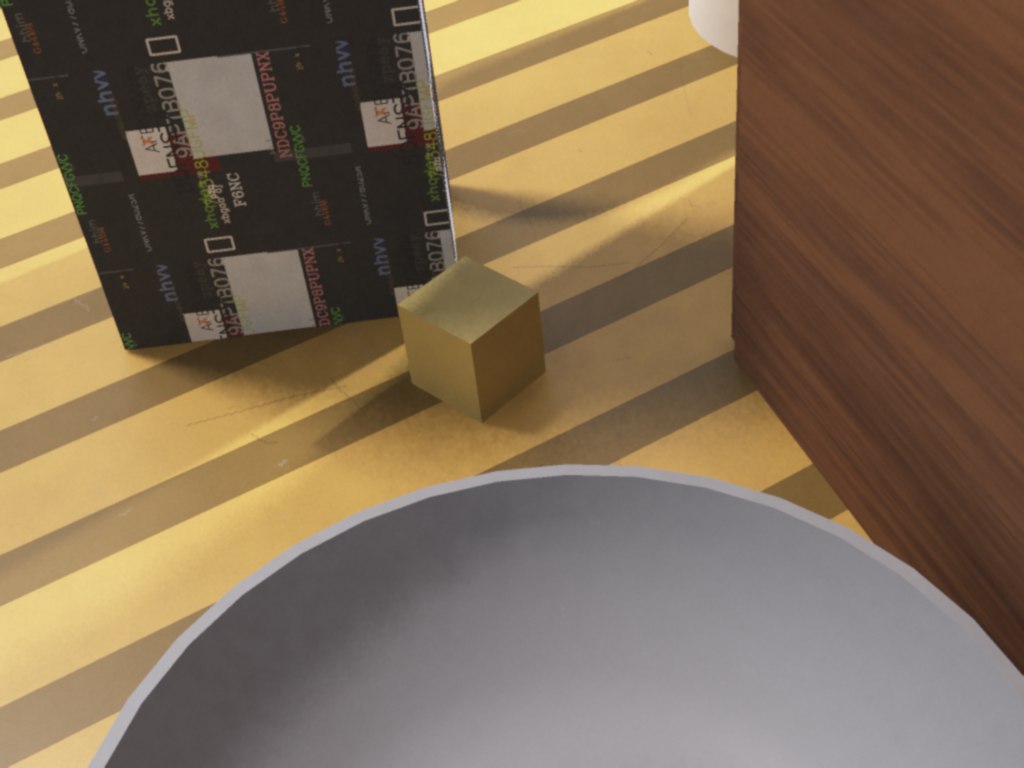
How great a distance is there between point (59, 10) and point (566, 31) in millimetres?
226

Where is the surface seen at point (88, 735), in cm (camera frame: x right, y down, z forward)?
(-9.0, 7.5, 29.7)

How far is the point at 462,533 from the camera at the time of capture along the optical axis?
28.9 cm

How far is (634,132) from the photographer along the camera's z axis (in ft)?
1.488

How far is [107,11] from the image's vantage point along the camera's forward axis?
1.065 feet

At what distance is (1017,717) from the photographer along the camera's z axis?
0.780 ft

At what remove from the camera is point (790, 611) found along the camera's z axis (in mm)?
276

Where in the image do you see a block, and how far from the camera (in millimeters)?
(473, 338), 341 millimeters

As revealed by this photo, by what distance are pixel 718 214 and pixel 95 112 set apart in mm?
181

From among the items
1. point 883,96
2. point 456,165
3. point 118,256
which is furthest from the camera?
point 456,165

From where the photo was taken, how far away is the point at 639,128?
17.91 inches

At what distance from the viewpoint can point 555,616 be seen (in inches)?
11.43

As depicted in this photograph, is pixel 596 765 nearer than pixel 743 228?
Yes

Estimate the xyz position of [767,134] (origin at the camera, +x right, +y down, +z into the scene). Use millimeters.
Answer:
(56, -55, 307)

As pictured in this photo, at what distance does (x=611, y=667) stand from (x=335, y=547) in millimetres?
62

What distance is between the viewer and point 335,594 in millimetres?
282

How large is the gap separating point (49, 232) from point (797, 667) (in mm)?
282
